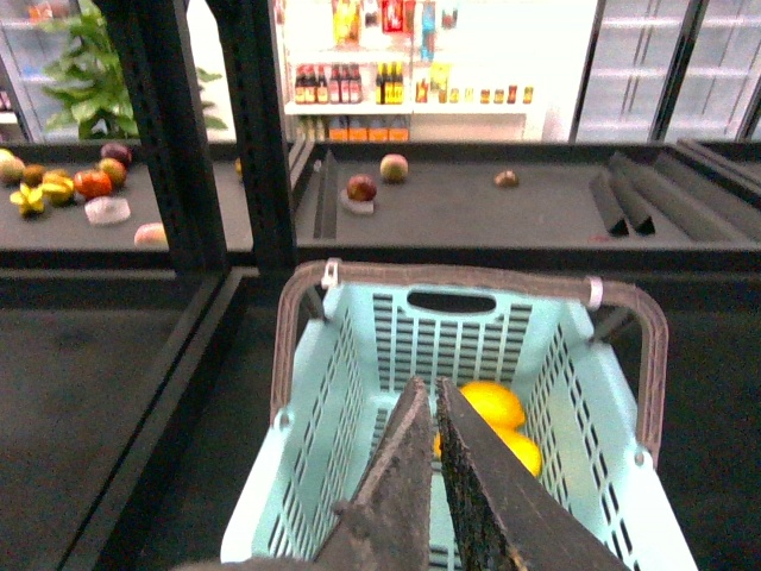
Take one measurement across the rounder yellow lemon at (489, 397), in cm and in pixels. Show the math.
Real size ≈ 7.8 cm
Edge pixels: (473, 380), (518, 426)
Size in pixels = √((518 - 473)² + (426 - 380)²) = 64 px
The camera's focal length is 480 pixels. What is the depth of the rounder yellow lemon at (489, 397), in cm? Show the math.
Depth = focal length · real size / size in pixels = 480 · 7.8 / 64 = 58.5 cm
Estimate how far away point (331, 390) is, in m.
0.50
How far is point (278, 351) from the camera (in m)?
0.38
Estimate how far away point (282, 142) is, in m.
0.79
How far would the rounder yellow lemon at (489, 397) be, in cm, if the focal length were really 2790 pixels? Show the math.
Depth = focal length · real size / size in pixels = 2790 · 7.8 / 64 = 340.0 cm
